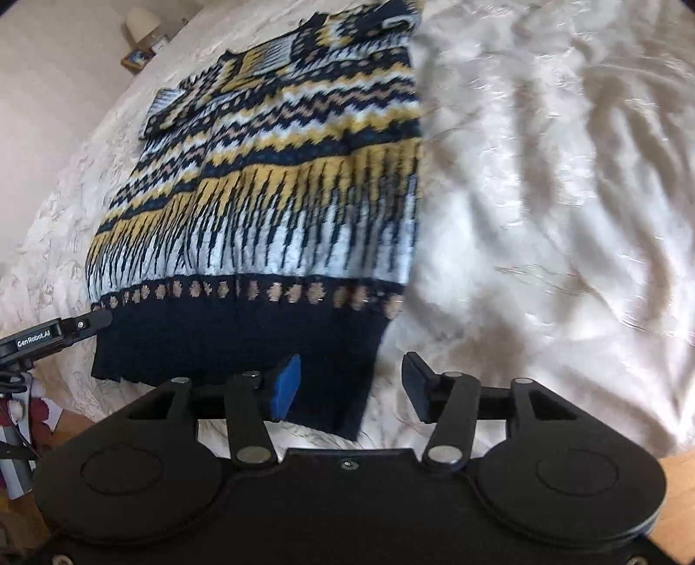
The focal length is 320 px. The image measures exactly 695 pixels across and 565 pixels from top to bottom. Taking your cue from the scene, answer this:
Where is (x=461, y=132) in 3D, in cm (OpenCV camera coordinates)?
(7.1, -9.7, 18.5)

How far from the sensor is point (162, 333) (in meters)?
0.224

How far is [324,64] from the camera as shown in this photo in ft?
0.908

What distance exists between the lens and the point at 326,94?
0.804ft

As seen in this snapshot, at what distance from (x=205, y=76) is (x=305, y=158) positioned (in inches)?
14.70

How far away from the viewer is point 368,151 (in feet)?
0.654

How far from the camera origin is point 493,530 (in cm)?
3.6

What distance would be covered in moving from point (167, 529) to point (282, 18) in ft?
2.307

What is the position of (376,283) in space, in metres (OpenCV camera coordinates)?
(0.013, 0.000, 0.174)

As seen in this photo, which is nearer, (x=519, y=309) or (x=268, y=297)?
(x=519, y=309)

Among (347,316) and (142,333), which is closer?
(347,316)

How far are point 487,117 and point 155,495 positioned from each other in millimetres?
240

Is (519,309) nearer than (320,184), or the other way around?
(519,309)

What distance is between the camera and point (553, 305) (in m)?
0.146

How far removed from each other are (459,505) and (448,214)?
0.504 feet

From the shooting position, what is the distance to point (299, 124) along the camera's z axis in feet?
0.792

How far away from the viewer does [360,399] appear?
0.544 feet
